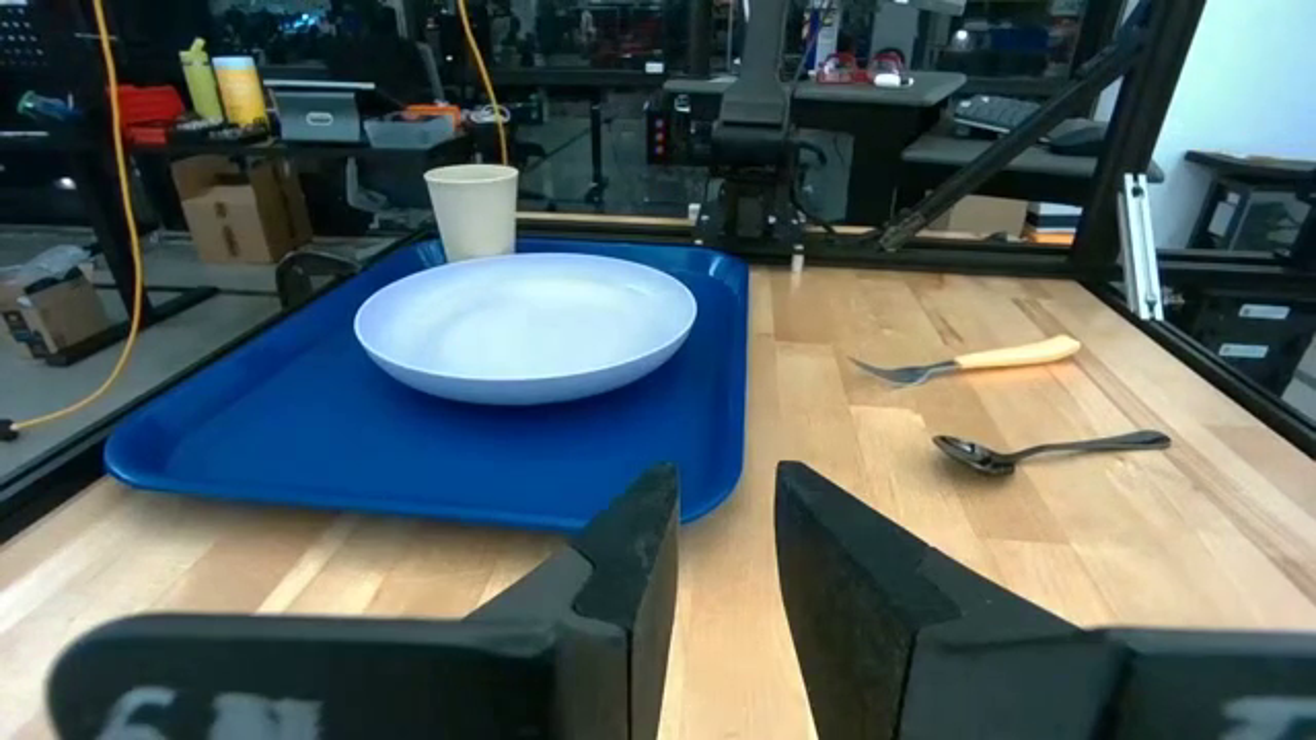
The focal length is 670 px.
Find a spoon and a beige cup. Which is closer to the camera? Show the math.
Spoon: at (994, 463), depth ≈ 38.2 cm
Beige cup: at (473, 188), depth ≈ 58.3 cm
Depths: 38.2 < 58.3
Answer: spoon
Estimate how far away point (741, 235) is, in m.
0.732
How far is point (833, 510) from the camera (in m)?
0.085
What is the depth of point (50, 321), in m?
2.621
